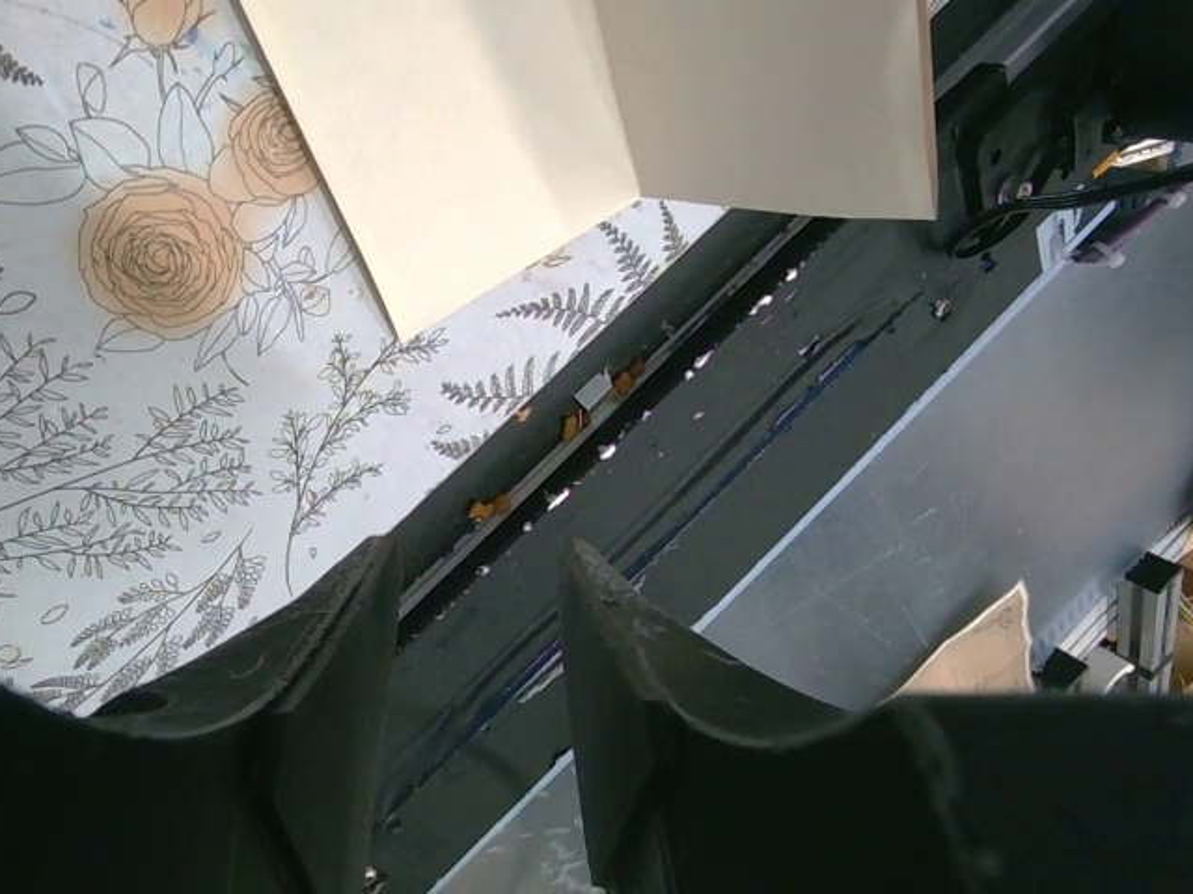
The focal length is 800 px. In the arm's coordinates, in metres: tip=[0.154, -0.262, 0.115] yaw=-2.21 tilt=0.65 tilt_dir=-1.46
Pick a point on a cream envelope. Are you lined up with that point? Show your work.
Cream envelope: pixel (500, 116)
Spot straight below the gripper: (298, 381)
Gap right in the picture ≈ 0.065 m
Gap up in the picture ≈ 0.071 m
Picture right, in the arm's axes = (cos(yaw), sin(yaw)) = (cos(-2.21), sin(-2.21)) = (-0.597, -0.803)
Picture up, in the arm's axes = (-sin(yaw), cos(yaw)) = (0.803, -0.597)
Move = gap right × picture right + gap up × picture up = 0.065 × (-0.597, -0.803) + 0.071 × (0.803, -0.597) = (0.018, -0.095) m
Target = tip + move = (0.154, -0.262) + (0.018, -0.095) = (0.172, -0.357) m
Length of the move = √(0.018² + (-0.095)²) = 0.097 m
Lined up (within 0.02 m)? 0.097 ≥ 0.02, so no
